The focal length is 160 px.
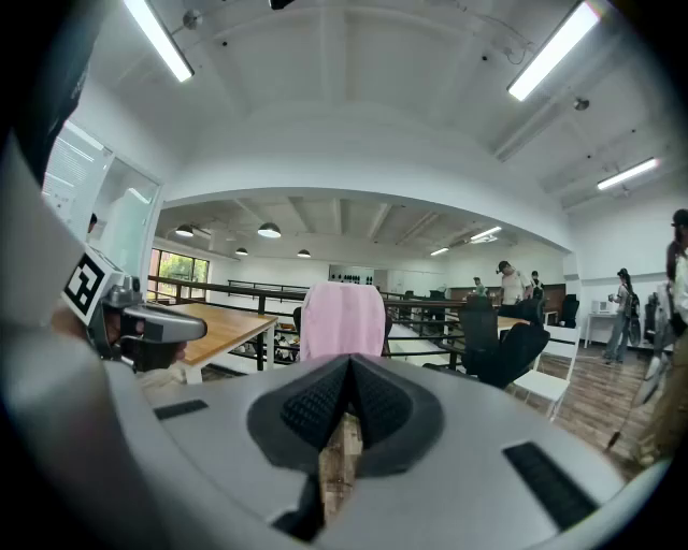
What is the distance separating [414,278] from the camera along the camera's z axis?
20.741 ft

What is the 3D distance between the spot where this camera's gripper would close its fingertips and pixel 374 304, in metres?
0.633

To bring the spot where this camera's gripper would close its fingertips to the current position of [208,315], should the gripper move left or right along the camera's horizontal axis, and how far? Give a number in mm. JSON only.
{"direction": "left", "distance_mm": 1201}

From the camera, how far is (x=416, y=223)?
5.481 metres

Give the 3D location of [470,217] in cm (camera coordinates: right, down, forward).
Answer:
(173.8, -81.8, 196.1)

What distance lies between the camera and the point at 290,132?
6.021 feet

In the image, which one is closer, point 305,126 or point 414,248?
point 305,126

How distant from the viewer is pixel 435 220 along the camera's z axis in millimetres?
5014

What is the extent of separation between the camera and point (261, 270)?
240.71 inches

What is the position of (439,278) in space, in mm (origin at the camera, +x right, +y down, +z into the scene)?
(3744, 213, 6328)

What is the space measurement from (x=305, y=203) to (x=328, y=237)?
67.71 inches

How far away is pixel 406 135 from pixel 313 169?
1514 mm

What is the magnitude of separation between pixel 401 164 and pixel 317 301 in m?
2.088

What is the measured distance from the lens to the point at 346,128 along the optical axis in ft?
6.170

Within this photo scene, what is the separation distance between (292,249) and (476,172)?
621.4 cm

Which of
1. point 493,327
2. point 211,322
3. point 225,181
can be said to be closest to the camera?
point 211,322

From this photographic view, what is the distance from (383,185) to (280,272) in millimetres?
5500

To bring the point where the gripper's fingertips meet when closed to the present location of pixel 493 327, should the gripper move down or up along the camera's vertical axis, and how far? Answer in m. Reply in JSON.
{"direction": "down", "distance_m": 0.561}

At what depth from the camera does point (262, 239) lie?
6.234 meters

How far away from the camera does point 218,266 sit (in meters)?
5.771

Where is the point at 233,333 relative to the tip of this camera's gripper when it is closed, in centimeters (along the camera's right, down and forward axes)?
(-71.0, 31.6, 72.7)

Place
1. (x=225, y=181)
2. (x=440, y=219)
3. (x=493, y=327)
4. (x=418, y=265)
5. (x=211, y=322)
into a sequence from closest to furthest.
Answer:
(x=211, y=322)
(x=493, y=327)
(x=225, y=181)
(x=440, y=219)
(x=418, y=265)

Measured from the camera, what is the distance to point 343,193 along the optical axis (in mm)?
1851

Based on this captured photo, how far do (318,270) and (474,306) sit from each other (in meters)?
5.424

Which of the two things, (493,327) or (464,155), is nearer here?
(493,327)

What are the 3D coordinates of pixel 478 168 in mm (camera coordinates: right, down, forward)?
(2066, -1704, 1907)

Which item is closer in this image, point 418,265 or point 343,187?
point 343,187
